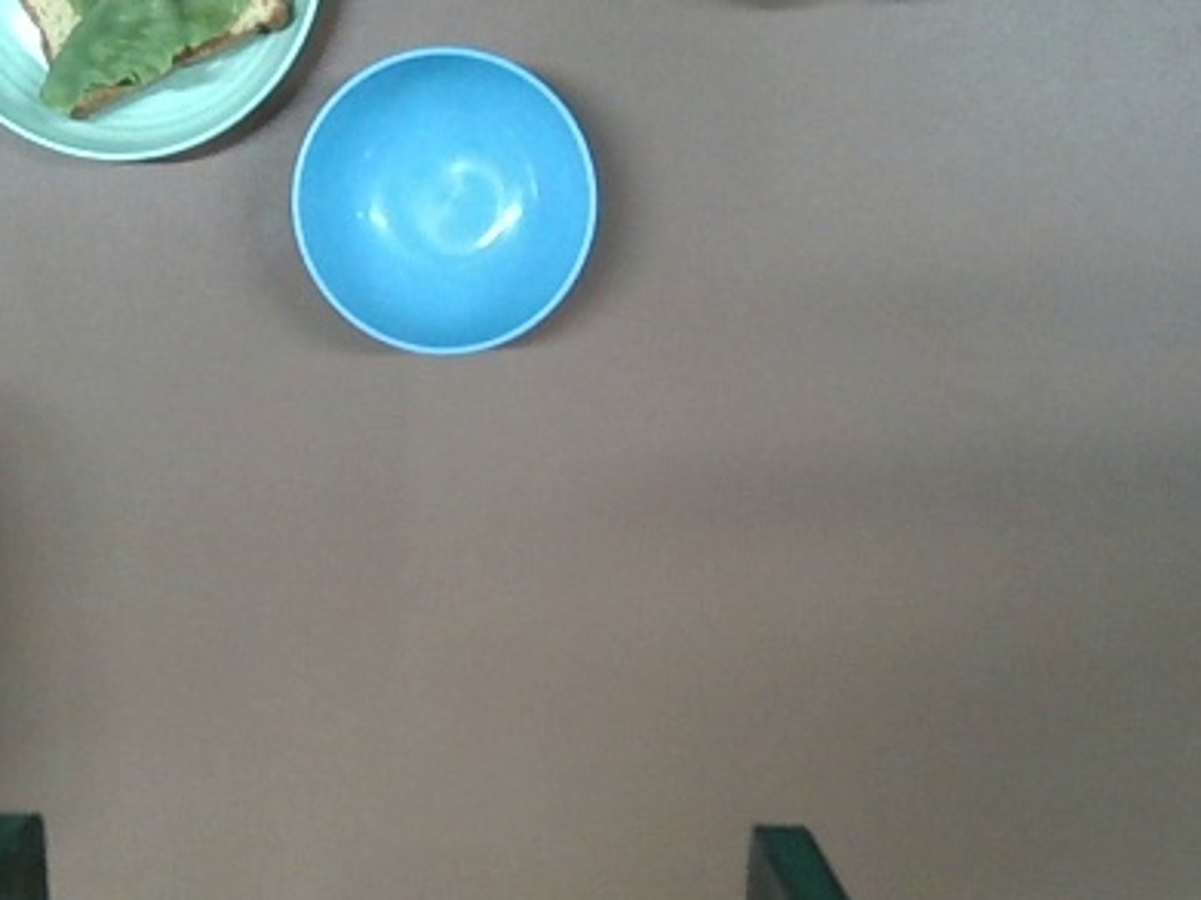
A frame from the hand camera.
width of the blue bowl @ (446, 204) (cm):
13.5
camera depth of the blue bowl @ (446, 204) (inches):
22.4
